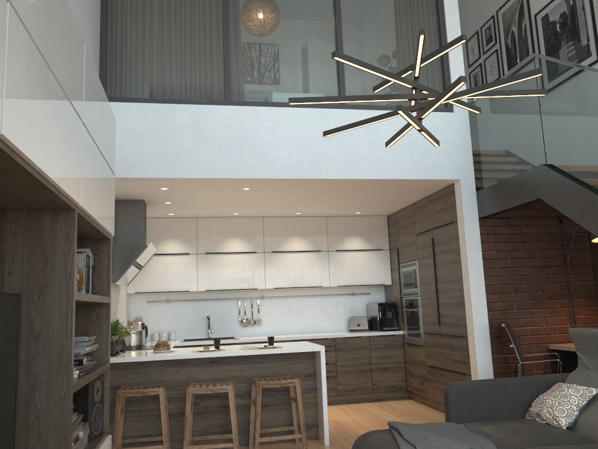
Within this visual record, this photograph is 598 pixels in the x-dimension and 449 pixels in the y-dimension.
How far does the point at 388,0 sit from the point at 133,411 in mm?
4705

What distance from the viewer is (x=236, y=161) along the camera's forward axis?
16.1 ft

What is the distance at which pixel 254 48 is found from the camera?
5169mm

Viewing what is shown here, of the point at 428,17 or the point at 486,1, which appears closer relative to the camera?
the point at 428,17

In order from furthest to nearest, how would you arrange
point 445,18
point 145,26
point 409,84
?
point 445,18, point 145,26, point 409,84

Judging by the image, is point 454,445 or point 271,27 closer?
point 454,445

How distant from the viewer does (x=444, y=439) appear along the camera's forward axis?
295 cm

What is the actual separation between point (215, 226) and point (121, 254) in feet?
5.55

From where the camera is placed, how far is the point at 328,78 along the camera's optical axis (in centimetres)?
526

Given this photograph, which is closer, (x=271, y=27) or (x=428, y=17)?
(x=271, y=27)

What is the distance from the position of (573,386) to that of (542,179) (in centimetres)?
165

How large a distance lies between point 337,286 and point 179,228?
218 centimetres

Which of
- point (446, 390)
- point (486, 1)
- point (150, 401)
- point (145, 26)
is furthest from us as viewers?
point (486, 1)

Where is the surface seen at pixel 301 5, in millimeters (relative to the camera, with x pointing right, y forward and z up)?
(24, 5338, 2209)

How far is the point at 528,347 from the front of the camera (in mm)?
5162

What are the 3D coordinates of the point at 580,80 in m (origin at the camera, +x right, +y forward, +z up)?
(2.08, 3.93, 1.06)

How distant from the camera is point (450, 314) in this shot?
18.2 ft

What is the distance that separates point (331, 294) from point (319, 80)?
3.14 meters

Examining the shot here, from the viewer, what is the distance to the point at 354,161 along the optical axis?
5.13 metres

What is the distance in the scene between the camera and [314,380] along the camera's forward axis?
16.2 ft

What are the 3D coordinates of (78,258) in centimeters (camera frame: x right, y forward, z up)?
(-125, 299, -19)

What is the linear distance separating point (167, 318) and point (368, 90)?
3.83 metres

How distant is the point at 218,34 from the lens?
512cm
